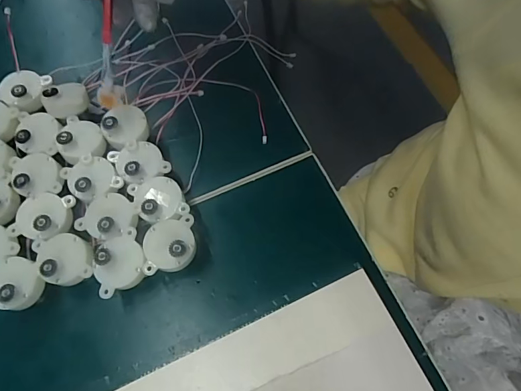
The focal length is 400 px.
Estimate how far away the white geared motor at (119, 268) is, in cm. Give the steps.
Edges: (94, 275), (143, 252)
True span ≈ 3.6 cm
Apparent span = √((143 − 94)² + (275 − 252)²) = 54 px
Distance from the camera = focal length × true span ÷ apparent span = 400 × 3.6 ÷ 54 = 26.7 cm
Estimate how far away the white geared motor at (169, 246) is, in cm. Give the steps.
Edges: (169, 219), (169, 272)
True span ≈ 3.5 cm
Apparent span = 272 − 219 = 53 px
Distance from the camera = focal length × true span ÷ apparent span = 400 × 3.5 ÷ 53 = 26.4 cm
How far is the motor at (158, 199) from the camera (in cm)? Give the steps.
Edges: (135, 207), (182, 191)
True span ≈ 3.4 cm
Apparent span = √((182 − 135)² + (207 − 191)²) = 50 px
Distance from the camera = focal length × true span ÷ apparent span = 400 × 3.4 ÷ 50 = 27.2 cm
